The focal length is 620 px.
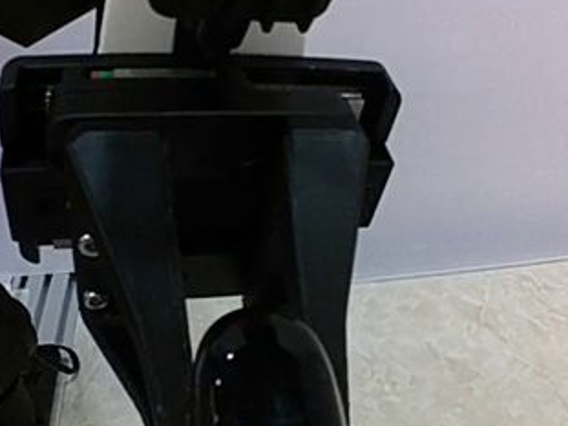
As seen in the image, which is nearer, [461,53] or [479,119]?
[461,53]

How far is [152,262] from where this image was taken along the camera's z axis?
115mm

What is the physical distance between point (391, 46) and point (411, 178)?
15.0 cm

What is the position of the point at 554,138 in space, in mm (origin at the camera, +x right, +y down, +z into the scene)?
(300, -85, 646)

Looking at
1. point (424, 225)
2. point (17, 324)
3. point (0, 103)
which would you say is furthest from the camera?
point (424, 225)

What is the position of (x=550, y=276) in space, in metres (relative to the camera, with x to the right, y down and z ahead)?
(0.299, 0.069, 0.653)

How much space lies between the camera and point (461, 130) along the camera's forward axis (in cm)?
62.9

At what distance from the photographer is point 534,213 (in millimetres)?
701

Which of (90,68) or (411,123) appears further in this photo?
(411,123)

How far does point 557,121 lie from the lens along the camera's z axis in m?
0.635

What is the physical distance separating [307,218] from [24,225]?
8.0cm

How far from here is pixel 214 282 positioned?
0.170 meters

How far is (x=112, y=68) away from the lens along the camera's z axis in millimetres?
140

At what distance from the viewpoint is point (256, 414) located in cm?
8.3

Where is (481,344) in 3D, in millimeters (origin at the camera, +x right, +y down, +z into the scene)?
(192, 126, 575)

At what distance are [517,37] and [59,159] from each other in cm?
55.2

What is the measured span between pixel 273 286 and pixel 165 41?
0.066 metres

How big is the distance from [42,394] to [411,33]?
476 mm

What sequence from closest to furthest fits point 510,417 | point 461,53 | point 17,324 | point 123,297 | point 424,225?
point 123,297
point 17,324
point 510,417
point 461,53
point 424,225

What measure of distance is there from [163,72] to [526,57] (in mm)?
540

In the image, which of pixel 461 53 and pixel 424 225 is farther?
pixel 424 225

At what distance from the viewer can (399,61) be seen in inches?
22.83

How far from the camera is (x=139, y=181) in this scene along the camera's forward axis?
0.121m
